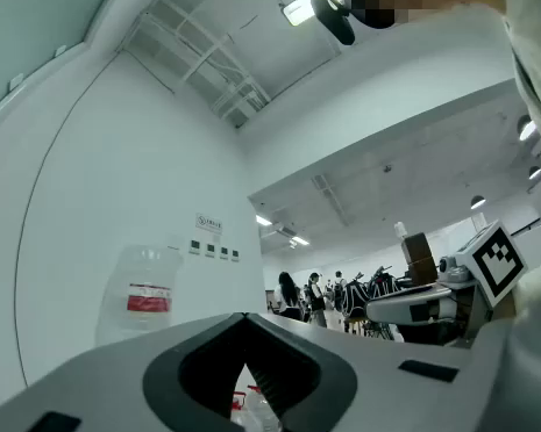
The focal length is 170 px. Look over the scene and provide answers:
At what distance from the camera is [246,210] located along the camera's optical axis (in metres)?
1.82

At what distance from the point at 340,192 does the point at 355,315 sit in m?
3.20

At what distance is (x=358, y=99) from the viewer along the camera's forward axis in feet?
5.11

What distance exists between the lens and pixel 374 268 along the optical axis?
5.55 meters

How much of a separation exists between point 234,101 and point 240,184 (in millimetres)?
1157

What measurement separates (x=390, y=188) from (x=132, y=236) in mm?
5609

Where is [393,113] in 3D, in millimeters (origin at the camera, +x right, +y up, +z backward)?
(1126, 935, -1323)

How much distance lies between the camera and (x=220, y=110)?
82.94 inches

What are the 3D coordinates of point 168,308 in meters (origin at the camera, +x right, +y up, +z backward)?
(-0.416, -0.381, -0.590)

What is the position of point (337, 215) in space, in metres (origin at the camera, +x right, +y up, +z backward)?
(2.158, 0.032, -5.492)

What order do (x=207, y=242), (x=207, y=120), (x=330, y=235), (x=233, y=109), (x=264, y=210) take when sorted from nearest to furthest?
(x=207, y=242) → (x=207, y=120) → (x=233, y=109) → (x=264, y=210) → (x=330, y=235)

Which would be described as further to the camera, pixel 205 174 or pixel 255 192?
pixel 255 192

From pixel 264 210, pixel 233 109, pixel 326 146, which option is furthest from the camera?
pixel 264 210

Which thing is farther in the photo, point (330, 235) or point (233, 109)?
point (330, 235)

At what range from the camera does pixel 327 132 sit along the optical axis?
1661 millimetres

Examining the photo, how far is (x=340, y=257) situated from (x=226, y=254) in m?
5.79

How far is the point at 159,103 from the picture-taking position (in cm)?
122.5

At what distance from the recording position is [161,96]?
4.146 ft

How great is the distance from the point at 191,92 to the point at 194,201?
148.5 centimetres

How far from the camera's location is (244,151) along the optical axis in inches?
90.52

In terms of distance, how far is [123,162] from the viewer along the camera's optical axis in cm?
82.3

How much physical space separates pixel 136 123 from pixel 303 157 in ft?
4.85

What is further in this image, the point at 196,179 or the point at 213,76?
the point at 213,76
